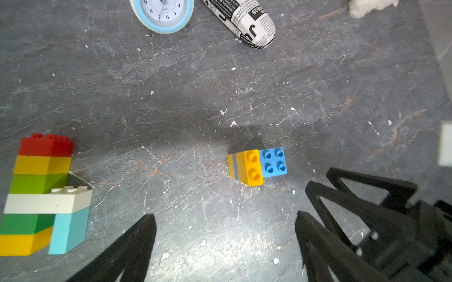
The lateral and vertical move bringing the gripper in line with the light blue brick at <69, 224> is 172 millimetres to the left and 74 millimetres down.
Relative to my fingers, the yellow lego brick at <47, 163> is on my left.
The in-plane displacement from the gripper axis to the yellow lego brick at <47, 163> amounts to 201 millimetres to the left and 20 millimetres down.
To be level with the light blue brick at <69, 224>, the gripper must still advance 51 millimetres.
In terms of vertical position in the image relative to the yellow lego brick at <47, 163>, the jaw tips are further down.
